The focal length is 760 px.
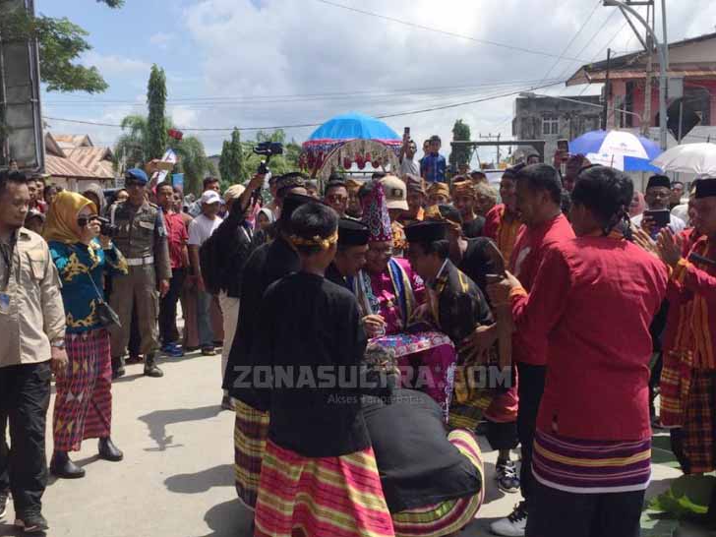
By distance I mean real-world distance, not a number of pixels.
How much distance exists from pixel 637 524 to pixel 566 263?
1119mm

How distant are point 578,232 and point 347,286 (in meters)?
1.20

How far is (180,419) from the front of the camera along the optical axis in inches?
266

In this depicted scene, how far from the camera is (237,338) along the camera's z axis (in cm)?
355

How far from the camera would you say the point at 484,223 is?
6.75 metres

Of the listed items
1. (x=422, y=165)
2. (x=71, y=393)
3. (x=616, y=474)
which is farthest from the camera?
(x=422, y=165)

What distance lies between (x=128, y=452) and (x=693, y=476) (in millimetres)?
4014

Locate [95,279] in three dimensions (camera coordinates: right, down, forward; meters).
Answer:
(-1.86, 0.08, 5.48)

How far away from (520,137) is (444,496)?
49.3 m

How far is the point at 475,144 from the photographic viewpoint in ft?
49.7

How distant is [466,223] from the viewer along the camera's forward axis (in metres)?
6.75

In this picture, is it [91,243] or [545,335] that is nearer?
[545,335]

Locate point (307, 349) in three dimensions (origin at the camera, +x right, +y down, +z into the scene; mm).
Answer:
(-203, 326, 3058)

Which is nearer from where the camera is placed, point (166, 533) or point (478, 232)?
point (166, 533)

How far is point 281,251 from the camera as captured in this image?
385cm

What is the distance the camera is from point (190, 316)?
9.86m

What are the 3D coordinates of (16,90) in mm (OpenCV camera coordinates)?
(-6819, -3548, 15441)

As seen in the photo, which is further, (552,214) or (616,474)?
(552,214)

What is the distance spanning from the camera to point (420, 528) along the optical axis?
11.1 feet

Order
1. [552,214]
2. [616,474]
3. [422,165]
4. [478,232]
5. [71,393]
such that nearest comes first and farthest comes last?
[616,474]
[552,214]
[71,393]
[478,232]
[422,165]

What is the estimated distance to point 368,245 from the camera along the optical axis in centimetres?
383

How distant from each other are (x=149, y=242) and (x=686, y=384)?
6.05 m

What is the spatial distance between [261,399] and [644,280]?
5.57 ft
